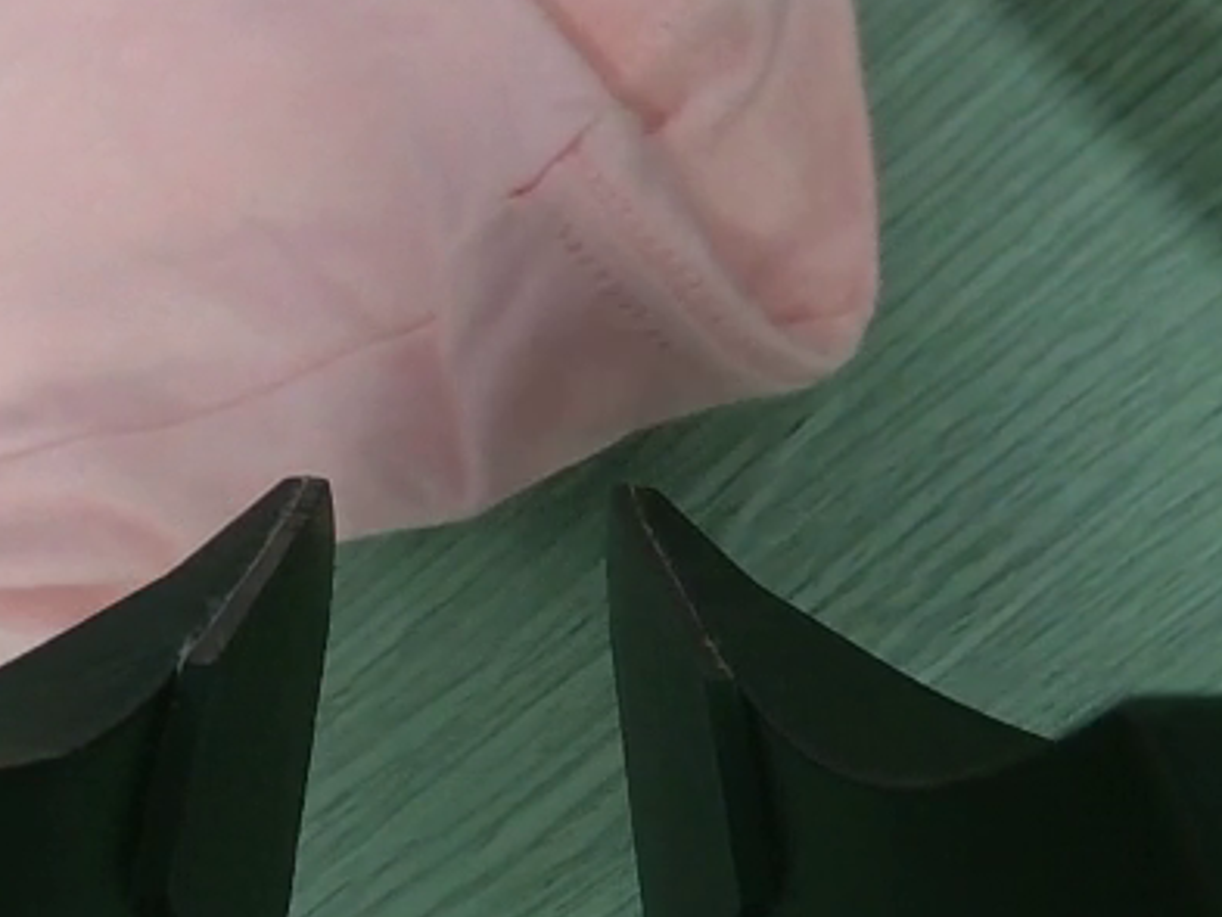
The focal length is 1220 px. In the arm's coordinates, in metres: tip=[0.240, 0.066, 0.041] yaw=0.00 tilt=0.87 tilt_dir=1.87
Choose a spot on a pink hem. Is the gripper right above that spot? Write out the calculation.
Pink hem: pixel (125, 449)
Where the gripper would land: (524, 496)
Offset right in the image ~ -0.066 m
Offset up in the image ~ 0.003 m
Image right, in the arm's axes = (cos(yaw), sin(yaw)) = (cos(0.00), sin(0.00)) = (1.000, 0.000)
Image up, in the arm's axes = (-sin(yaw), cos(yaw)) = (0.000, 1.000)
Move = offset right * image right + offset up * image up = -0.066 * (1.000, 0.000) + 0.003 * (0.000, 1.000) = (-0.066, 0.003) m
Target = tip + move = (0.240, 0.066) + (-0.066, 0.003) = (0.174, 0.069) m
Length of the move = sqrt((-0.066)**2 + 0.003**2) = 0.066 m
Lined up (within 0.02 m)? 0.066 >= 0.02, so no
